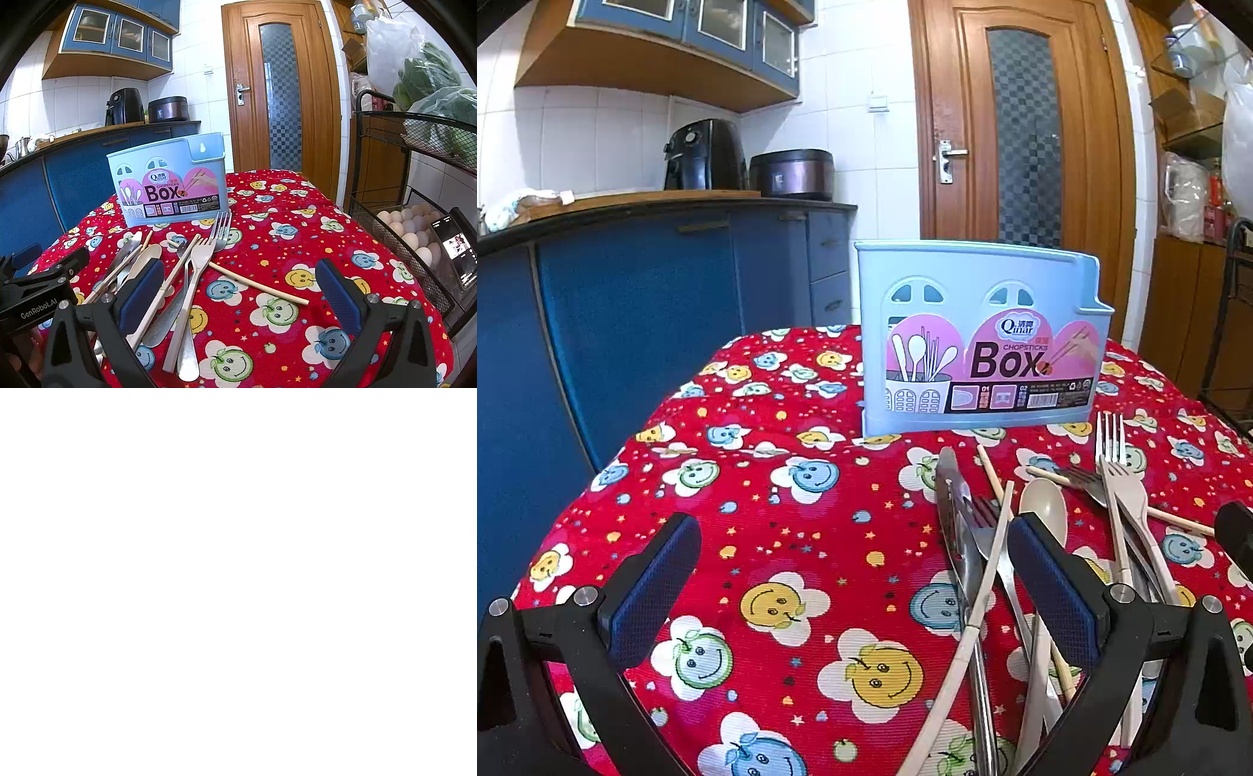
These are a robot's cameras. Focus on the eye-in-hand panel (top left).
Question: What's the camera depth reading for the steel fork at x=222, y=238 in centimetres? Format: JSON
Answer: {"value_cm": 24}

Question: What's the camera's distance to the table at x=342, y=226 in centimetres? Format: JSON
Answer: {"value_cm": 24}

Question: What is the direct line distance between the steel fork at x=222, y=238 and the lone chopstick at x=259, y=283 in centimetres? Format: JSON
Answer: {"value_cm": 9}

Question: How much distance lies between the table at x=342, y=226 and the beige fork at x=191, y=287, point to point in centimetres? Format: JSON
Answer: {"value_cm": 22}

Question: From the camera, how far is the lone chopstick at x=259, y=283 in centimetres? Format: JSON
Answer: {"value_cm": 16}

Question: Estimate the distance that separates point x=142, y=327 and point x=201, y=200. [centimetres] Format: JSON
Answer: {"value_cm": 19}

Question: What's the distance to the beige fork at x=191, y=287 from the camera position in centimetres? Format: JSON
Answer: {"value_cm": 15}

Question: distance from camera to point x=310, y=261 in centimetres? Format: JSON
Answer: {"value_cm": 18}

